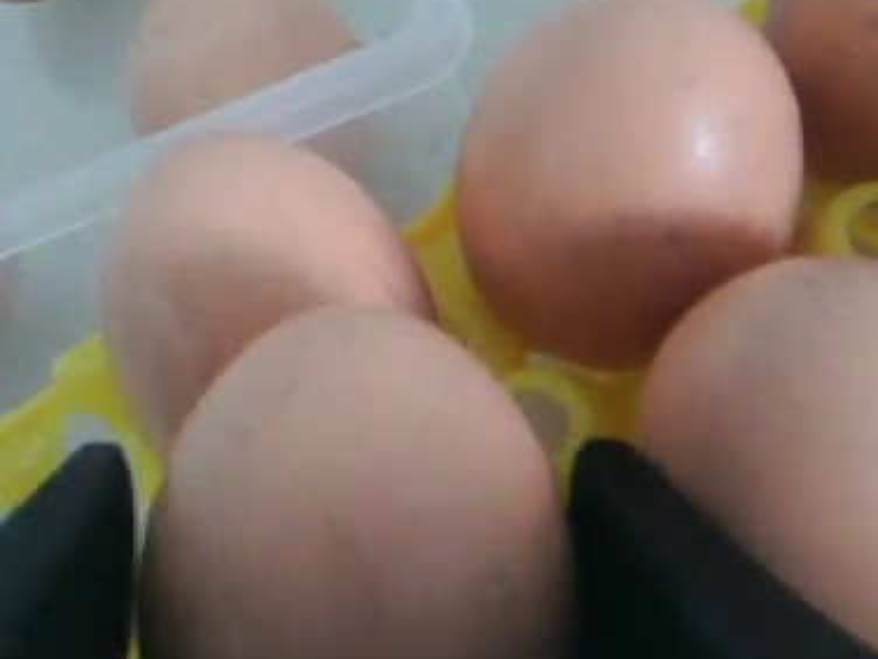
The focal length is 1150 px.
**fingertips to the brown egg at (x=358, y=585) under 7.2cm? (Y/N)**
Y

